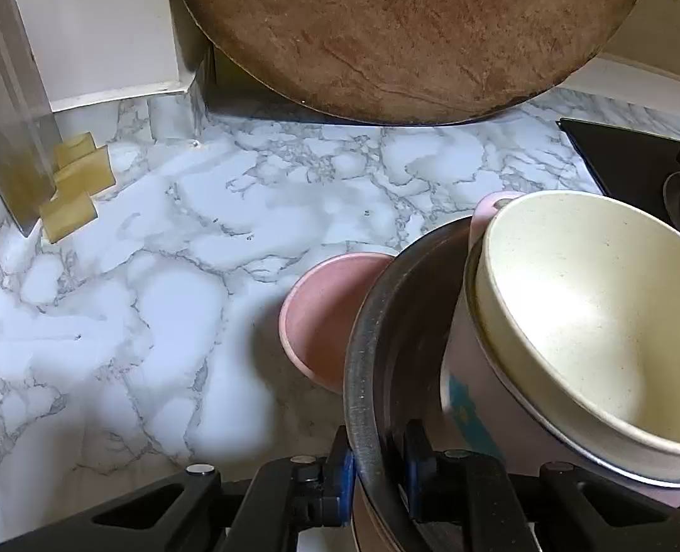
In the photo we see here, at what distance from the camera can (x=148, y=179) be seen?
0.356 metres

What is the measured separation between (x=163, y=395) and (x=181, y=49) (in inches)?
10.72

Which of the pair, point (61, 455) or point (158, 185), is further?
point (158, 185)

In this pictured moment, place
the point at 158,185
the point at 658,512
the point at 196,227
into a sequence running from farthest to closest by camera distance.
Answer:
the point at 158,185, the point at 196,227, the point at 658,512

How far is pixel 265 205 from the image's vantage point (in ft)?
1.099

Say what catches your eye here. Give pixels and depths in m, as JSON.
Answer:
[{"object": "yellowish holder", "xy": [72, 192], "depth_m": 0.325}, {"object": "metal-rimmed bowl", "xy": [523, 405], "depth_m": 0.108}, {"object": "marble countertop", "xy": [134, 292], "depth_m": 0.281}, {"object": "cream bowl", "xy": [623, 331], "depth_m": 0.167}, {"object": "large round wooden cutting board", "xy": [410, 4], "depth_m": 0.317}]

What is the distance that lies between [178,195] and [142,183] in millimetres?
40

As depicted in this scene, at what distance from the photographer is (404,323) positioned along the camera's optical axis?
15.6 cm

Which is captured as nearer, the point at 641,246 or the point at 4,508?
the point at 641,246

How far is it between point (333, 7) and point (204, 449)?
1.015 feet

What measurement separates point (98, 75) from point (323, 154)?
20.7 cm

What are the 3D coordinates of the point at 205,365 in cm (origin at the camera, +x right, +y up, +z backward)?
(-7.4, -4.7, -24.8)

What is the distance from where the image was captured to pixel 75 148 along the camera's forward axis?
0.327 meters

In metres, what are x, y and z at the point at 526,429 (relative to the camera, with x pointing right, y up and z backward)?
(0.048, -0.039, -0.110)

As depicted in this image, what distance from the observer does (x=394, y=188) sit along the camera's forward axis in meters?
0.352

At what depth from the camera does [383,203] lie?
34.0 cm

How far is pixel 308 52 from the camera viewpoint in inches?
13.54

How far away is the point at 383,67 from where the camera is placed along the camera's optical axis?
36.2 centimetres
